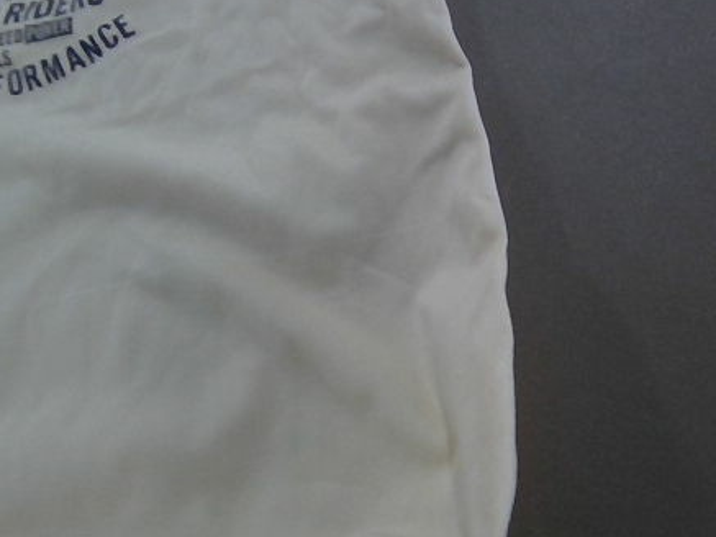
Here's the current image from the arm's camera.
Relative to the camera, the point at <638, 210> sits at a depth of 221 millimeters.
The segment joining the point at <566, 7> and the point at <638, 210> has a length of 76 millimeters.
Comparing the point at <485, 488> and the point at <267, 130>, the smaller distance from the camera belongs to the point at <485, 488>.
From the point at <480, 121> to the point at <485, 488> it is 112 millimeters.
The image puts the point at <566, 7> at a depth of 247 millimeters.
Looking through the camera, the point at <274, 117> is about 256 millimeters away.
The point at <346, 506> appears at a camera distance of 212 millimeters.
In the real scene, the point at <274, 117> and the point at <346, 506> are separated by 127 millimeters, point to point.
